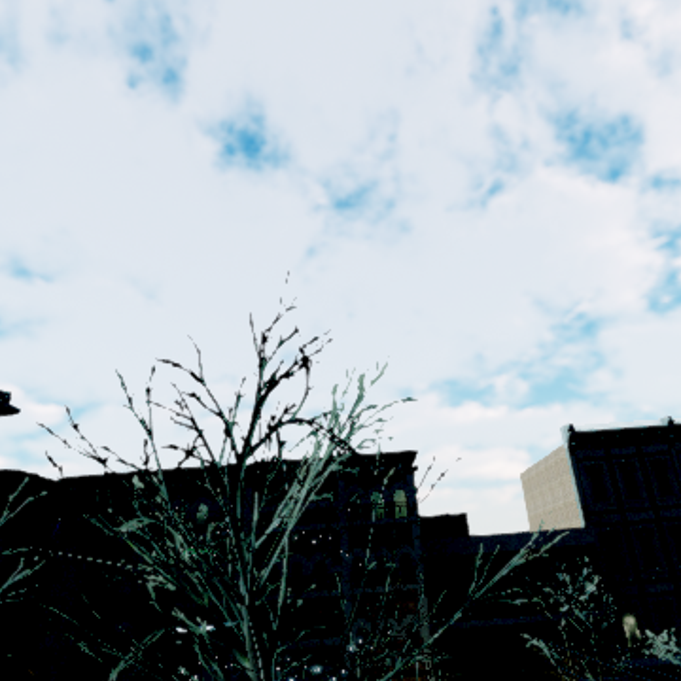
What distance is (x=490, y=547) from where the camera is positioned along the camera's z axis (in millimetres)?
28306

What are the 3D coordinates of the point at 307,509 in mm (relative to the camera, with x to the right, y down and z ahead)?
(-1296, 6971, 27146)

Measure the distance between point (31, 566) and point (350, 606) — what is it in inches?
678

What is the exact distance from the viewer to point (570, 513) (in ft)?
112

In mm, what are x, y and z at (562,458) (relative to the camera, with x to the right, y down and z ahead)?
(12555, 6346, 34489)

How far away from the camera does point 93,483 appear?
1102 inches

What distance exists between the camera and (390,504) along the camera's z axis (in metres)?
27.0

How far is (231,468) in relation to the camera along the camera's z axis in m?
27.9

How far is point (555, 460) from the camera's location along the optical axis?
1413 inches

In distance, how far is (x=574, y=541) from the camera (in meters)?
28.2

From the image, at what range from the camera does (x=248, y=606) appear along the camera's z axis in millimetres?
5880

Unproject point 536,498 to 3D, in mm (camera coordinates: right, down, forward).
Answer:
(12977, 10000, 40818)

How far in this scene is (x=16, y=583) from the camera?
1078cm
